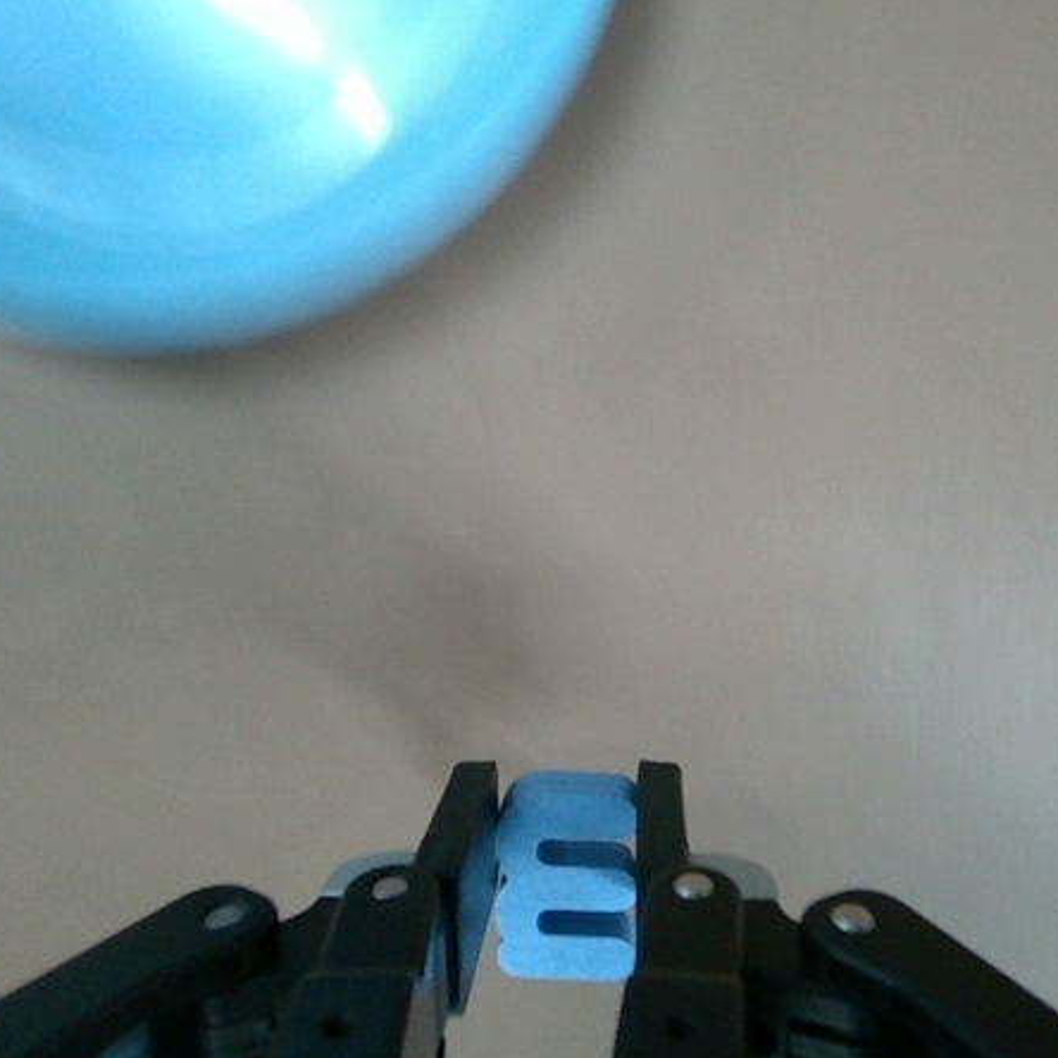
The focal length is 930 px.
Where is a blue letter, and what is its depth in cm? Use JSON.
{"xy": [568, 904], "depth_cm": 14.9}
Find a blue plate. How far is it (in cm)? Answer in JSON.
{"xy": [210, 113], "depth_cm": 18.6}
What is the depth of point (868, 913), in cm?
11.0
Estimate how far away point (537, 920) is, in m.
0.152
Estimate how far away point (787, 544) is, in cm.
20.6
